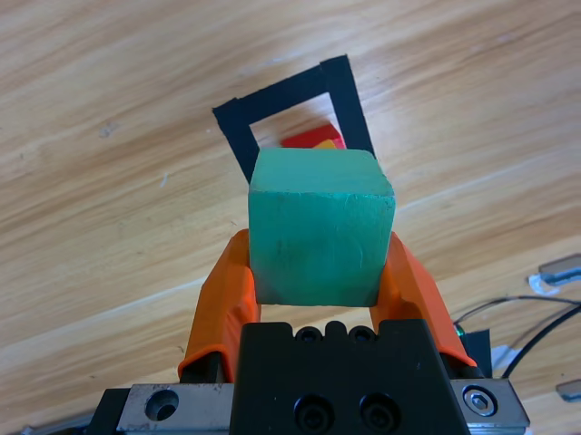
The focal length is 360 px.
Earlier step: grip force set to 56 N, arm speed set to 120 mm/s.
Q1. Tell me how far into the scene the tape square located at (233, 120) sits, measured from the camera. Say it as you would aloud.
A1. Two hundred sixty-two millimetres.

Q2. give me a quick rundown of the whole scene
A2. A gripper with orange fingers is holding a green cube above a light wood-grain surface. Behind the cube there's a black tape square with a red and yellow object inside it. Some cables and metal parts show at the right edge.

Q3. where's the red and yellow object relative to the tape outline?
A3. It's inside the tape outline, partly hidden from view.

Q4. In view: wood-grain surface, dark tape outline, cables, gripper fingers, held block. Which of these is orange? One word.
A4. Fingers

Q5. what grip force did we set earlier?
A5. 56 N

Q6. From where this photo was taken, how far away is the green cube located at (319, 227)? Say it as you would aloud.
A6. One hundred millimetres.

